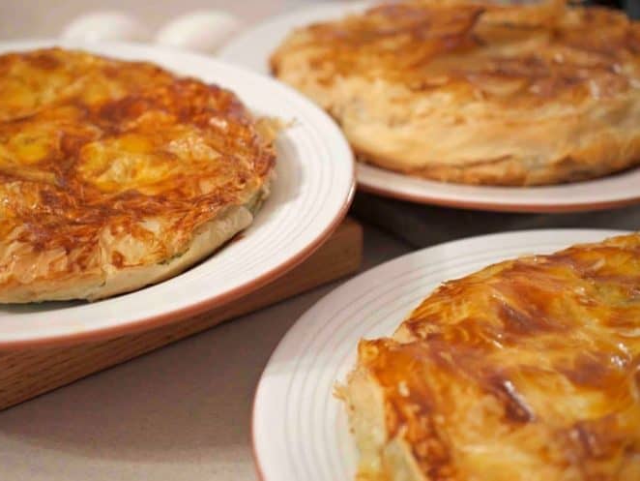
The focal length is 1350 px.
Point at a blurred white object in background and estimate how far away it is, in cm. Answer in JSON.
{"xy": [105, 27], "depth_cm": 95.7}
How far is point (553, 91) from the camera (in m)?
0.771
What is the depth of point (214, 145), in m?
0.711
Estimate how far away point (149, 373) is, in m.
0.699
